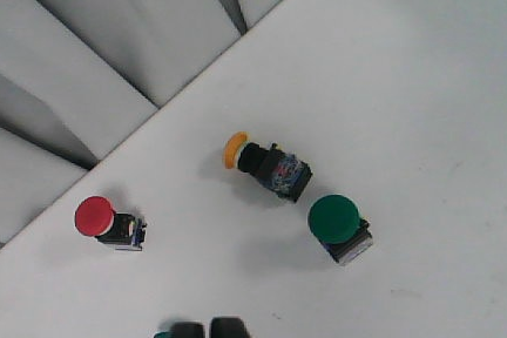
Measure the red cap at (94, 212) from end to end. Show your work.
Real size ≈ 3.7 cm
Edge pixels: (94, 196), (94, 236)
Size in pixels = 236 - 196 = 40 px
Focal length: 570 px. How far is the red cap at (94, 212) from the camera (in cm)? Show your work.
Distance = focal length · real size / size in pixels = 570 · 3.7 / 40 = 52.7 cm
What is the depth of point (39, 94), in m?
0.491
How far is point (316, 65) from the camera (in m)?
0.569
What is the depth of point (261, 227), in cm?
54.0
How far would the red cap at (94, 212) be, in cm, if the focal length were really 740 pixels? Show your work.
Distance = focal length · real size / size in pixels = 740 · 3.7 / 40 = 68.5 cm
